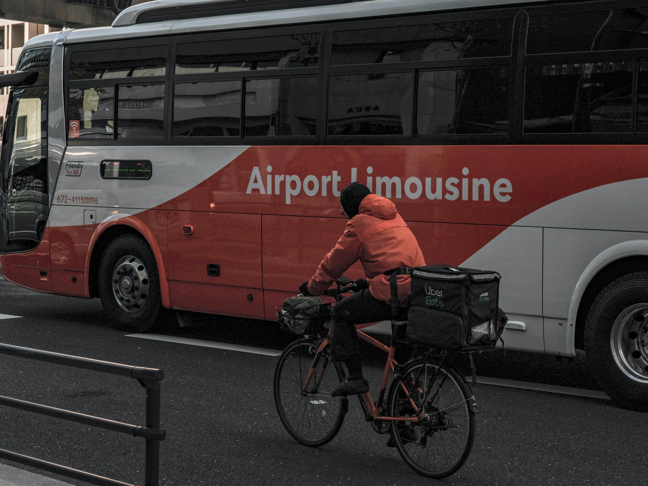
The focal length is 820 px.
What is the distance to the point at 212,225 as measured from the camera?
8.57 meters

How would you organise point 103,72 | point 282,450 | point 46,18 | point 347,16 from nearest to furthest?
point 282,450, point 347,16, point 103,72, point 46,18

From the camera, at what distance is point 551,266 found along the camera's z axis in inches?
263

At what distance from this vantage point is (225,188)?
842cm

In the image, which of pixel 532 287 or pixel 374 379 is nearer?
pixel 374 379

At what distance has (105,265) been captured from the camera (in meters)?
9.54

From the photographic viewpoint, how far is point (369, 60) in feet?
24.7

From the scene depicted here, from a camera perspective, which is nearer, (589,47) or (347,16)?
(589,47)

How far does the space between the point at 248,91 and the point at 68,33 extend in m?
2.93

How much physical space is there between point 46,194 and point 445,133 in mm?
5241

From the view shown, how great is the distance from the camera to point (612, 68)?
6288mm

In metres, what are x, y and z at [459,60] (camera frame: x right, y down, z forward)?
(1.16, -1.56, 7.02)

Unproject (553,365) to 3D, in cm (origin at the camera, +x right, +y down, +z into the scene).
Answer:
(218, 117, 782)

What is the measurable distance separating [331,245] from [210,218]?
1.54m

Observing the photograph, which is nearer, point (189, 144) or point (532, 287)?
point (532, 287)

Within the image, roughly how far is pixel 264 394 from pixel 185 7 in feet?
15.3

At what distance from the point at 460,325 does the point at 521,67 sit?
3.19 m

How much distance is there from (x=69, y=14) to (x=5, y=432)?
22.4m

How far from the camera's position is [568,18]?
6.50 m

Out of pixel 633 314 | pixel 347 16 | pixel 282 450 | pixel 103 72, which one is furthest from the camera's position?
pixel 103 72

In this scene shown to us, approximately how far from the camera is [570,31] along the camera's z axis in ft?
21.3

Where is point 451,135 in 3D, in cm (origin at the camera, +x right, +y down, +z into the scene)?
(109, -92, 706)

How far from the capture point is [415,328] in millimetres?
4479
